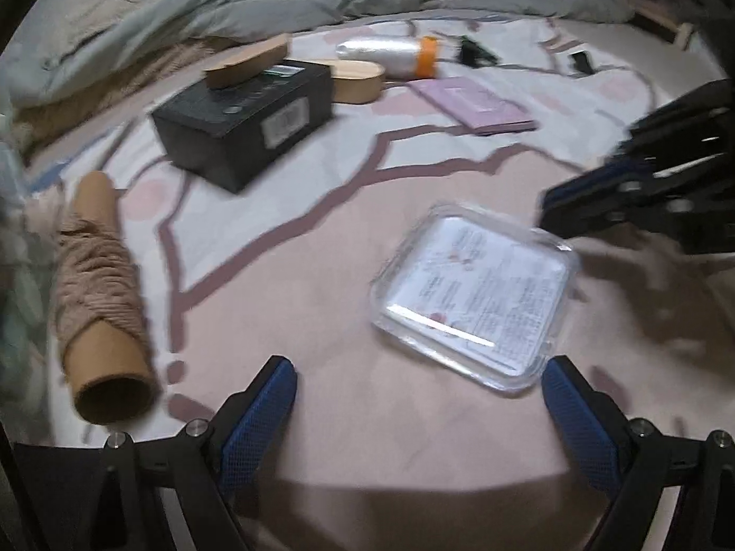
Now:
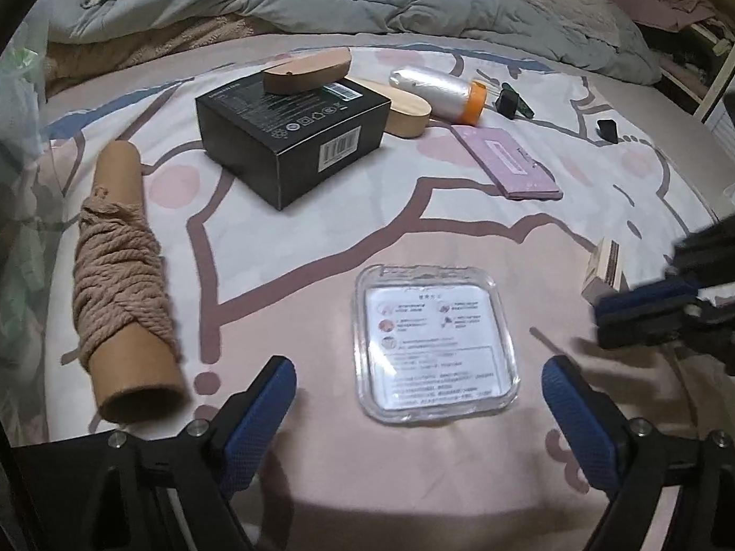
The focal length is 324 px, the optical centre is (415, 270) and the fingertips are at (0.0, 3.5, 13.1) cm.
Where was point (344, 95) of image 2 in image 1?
[285, 72]
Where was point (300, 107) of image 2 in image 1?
[242, 93]
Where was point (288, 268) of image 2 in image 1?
[244, 243]
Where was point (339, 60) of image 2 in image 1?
[276, 44]
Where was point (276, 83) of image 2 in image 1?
[217, 78]
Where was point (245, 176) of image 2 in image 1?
[206, 172]
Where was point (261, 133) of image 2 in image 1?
[202, 123]
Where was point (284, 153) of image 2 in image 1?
[227, 135]
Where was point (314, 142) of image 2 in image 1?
[255, 119]
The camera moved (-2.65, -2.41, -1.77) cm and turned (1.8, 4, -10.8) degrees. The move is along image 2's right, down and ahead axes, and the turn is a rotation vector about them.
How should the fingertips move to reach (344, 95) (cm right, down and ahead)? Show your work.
Match in image 1: (285, 72)
Lens distortion: too large to triangulate
Depth by eye ~ 19.0 cm
Right of the camera ~ -4.7 cm
Down from the camera ~ -11.7 cm
From the fingertips = (right, down, depth) - fingertips = (-4.7, -11.7, 19.0) - (0.0, 3.5, 13.1) = (-4.7, -15.2, 5.9) cm
Between the fingers? no
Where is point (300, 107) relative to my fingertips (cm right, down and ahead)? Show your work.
Match in image 1: (242, 93)
Lens distortion: too large to triangulate
Depth by eye ~ 17.1 cm
Right of the camera ~ -7.0 cm
Down from the camera ~ -10.0 cm
From the fingertips = (right, down, depth) - fingertips = (-7.0, -10.0, 17.1) - (0.0, 3.5, 13.1) = (-7.0, -13.5, 4.0) cm
Between the fingers? no
